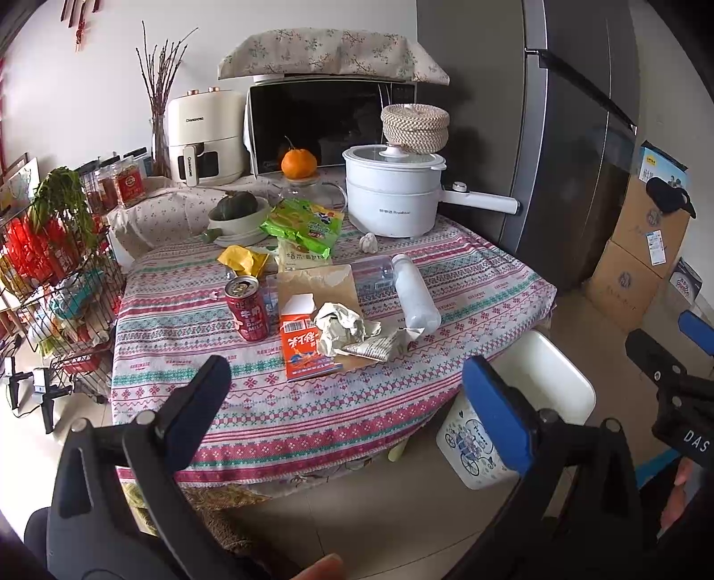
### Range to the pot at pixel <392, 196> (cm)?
53.0

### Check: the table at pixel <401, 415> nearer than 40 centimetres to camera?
yes

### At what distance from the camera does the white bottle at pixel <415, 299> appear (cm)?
38.5

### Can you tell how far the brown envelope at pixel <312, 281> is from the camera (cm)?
39.7

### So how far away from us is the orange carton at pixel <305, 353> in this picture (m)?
0.356

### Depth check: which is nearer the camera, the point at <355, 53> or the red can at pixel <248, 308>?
red can at pixel <248, 308>

